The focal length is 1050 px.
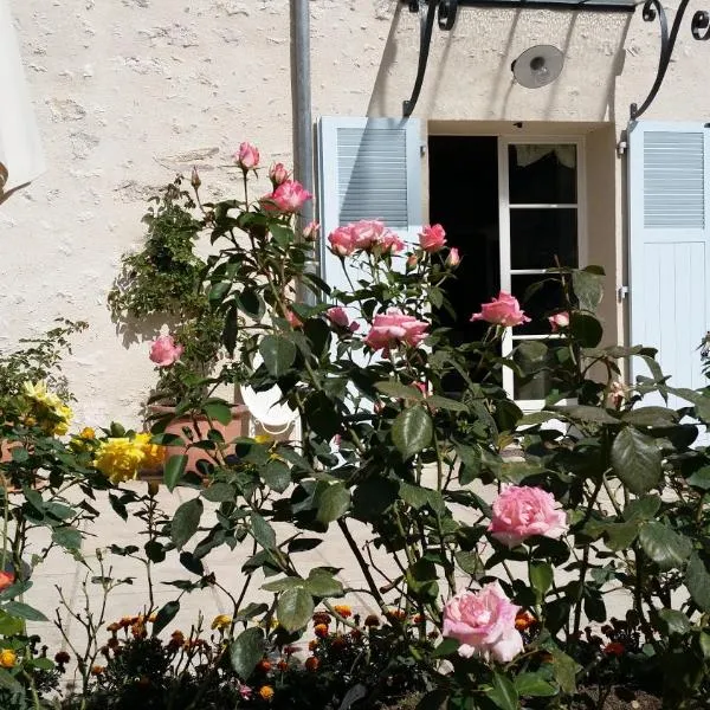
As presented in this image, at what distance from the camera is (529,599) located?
1548mm

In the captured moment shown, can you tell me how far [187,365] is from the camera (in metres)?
6.46

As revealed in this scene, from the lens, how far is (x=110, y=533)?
16.1ft

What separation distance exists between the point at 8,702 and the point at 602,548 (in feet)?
8.60

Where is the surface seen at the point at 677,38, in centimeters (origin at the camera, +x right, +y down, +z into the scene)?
(220, -216, 713)

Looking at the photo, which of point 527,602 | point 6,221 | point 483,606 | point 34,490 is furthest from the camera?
point 6,221

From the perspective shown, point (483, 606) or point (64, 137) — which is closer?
point (483, 606)

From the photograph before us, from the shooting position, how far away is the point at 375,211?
6.70m

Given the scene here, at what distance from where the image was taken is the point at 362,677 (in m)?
2.39

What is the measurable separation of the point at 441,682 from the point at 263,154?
17.8 ft

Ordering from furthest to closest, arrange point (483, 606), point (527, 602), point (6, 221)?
point (6, 221) → point (527, 602) → point (483, 606)

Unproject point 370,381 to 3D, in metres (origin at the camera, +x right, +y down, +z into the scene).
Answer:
(0.03, 0.04, 1.76)

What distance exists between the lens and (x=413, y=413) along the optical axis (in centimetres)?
144

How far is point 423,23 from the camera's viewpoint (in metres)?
6.62

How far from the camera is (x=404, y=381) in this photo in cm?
181

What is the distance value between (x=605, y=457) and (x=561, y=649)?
1.73 feet

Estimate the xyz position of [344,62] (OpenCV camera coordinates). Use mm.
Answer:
(-64, -1864, 6660)

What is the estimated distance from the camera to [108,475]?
6.55ft

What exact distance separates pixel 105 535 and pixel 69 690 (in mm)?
2183

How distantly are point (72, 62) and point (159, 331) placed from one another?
1.74 meters

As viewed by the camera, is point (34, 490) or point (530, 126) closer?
point (34, 490)

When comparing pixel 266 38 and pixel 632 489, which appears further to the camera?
pixel 266 38

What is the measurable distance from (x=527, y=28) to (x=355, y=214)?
1686 mm
